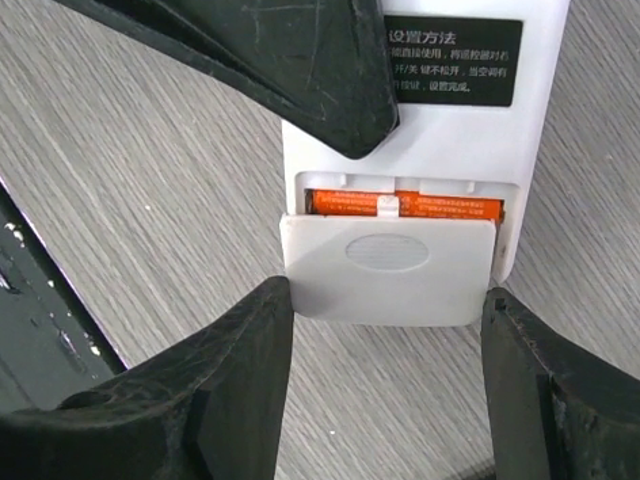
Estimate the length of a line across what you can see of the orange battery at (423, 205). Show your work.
Real span ≈ 4.4 cm
Endpoints: (309, 201), (501, 208)
Apparent span = sqrt((501 - 309)^2 + (208 - 201)^2) = 192 px
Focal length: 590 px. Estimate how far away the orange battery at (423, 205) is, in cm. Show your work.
Depth = focal length * real span / apparent span = 590 * 4.4 / 192 = 13.5 cm
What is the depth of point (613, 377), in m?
0.09
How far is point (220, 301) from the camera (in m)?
0.23
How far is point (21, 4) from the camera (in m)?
0.23
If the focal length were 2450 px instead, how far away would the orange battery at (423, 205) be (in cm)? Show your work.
Depth = focal length * real span / apparent span = 2450 * 4.4 / 192 = 56.1 cm
